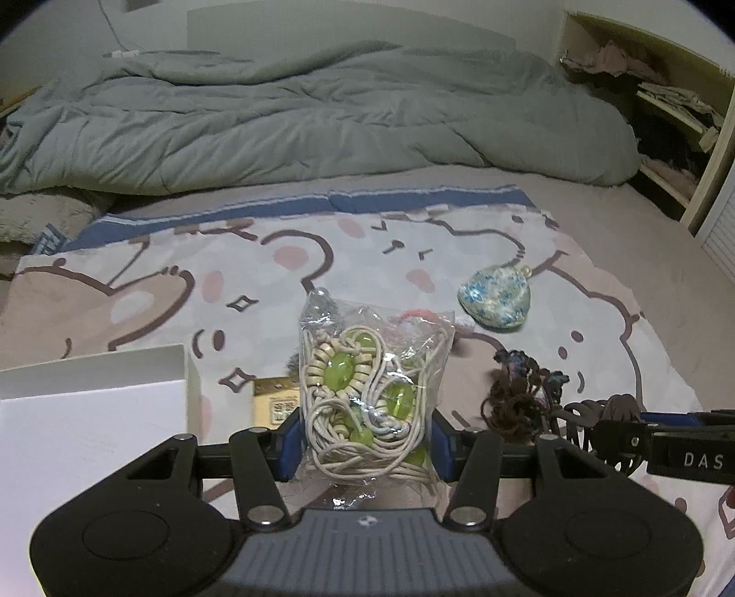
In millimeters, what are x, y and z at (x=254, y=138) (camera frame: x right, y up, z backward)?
(-211, 370, -545)

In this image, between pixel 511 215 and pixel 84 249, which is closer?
pixel 84 249

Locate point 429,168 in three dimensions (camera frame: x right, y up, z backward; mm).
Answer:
(136, 361, -673)

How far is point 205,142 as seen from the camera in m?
0.516

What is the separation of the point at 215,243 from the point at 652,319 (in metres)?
0.712

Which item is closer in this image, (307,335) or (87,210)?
(307,335)

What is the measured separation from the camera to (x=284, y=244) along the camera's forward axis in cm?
43.7

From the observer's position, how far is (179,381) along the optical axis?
0.302 m

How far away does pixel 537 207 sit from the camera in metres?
0.618

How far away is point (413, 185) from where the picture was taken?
615 mm

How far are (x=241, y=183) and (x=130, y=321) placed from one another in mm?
358

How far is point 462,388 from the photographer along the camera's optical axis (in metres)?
0.331

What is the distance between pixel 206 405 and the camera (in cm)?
29.2

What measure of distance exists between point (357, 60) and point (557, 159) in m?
0.616

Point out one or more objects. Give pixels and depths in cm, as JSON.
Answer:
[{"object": "white box", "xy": [92, 413], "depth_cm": 26.1}, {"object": "bed", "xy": [597, 239], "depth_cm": 57.8}]

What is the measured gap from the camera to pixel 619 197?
2.543 ft

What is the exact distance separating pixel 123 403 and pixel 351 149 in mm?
590

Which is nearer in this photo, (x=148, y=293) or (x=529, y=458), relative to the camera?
(x=529, y=458)
